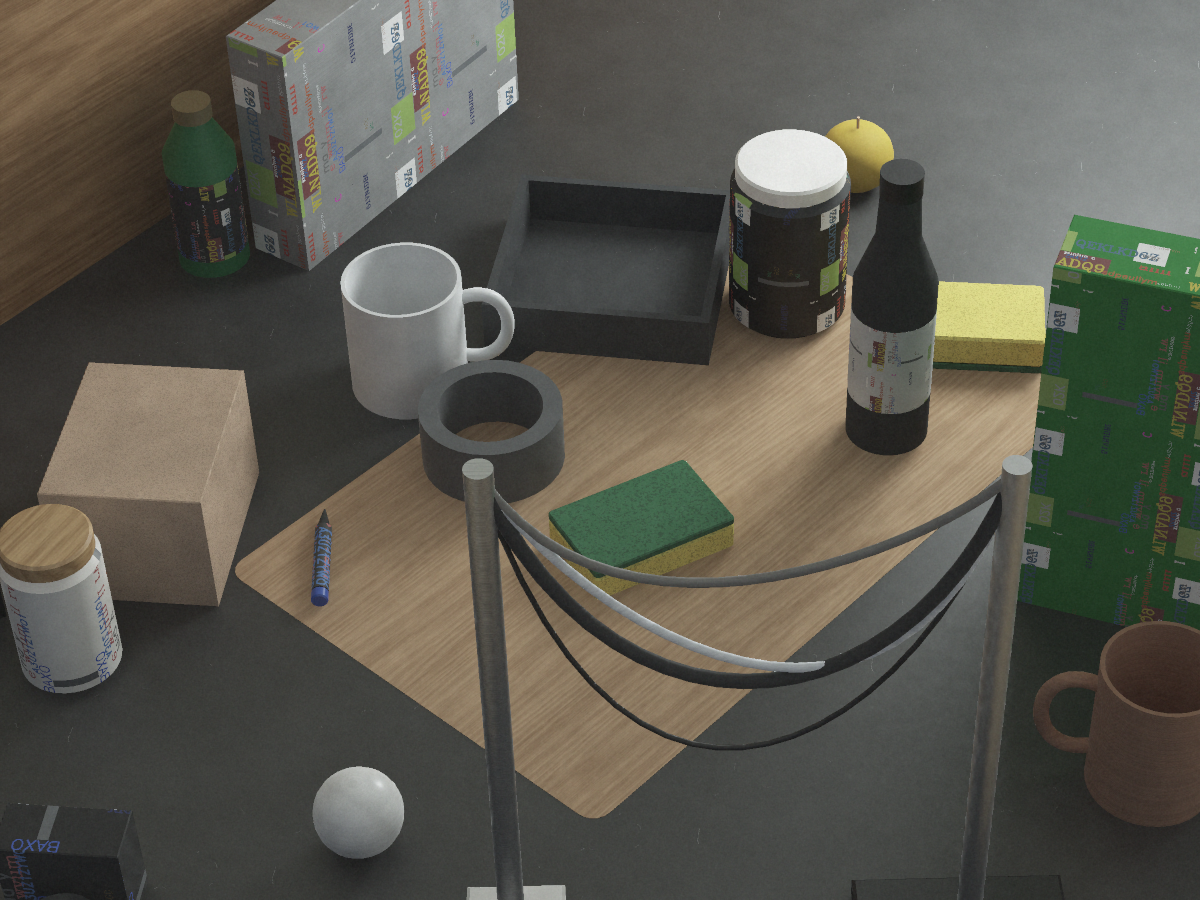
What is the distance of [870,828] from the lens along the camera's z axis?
1.656 metres

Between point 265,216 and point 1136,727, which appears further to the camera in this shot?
point 265,216

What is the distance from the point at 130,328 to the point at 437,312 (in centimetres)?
28.5

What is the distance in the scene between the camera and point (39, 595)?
169.0cm

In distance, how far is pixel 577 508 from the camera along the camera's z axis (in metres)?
1.840

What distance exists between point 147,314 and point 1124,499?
787 mm

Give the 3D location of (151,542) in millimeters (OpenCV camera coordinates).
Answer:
(-302, 62, 1781)

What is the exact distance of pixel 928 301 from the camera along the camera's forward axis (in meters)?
1.829

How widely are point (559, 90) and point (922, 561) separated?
63.9cm

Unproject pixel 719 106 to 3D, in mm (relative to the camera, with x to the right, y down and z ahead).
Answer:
(102, -292, 2246)

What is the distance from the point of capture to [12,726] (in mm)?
1739

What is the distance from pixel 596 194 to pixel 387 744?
567mm

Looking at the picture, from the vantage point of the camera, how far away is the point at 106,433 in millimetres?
1804

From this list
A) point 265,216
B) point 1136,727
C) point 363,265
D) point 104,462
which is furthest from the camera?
point 265,216

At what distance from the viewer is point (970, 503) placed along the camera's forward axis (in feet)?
4.360

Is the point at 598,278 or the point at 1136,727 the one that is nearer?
the point at 1136,727

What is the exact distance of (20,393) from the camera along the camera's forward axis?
1990 mm
